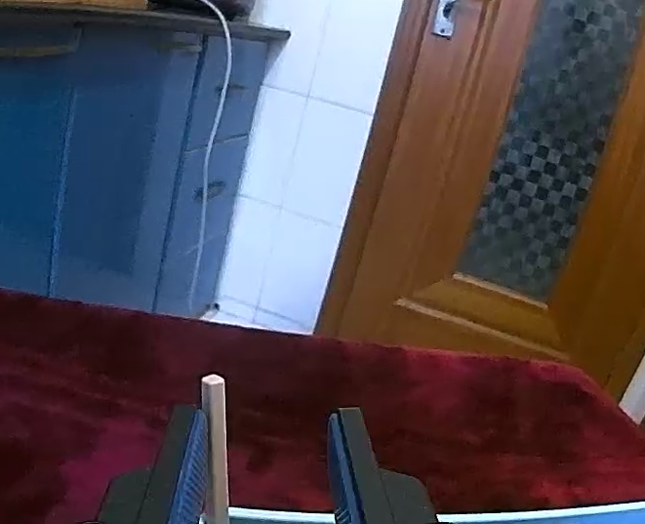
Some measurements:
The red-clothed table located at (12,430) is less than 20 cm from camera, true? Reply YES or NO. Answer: NO
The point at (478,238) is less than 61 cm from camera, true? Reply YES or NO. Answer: NO
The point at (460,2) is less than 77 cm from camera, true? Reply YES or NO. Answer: NO
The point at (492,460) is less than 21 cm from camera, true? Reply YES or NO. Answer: NO
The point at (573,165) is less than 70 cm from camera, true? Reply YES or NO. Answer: NO
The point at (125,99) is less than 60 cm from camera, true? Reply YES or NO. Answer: NO
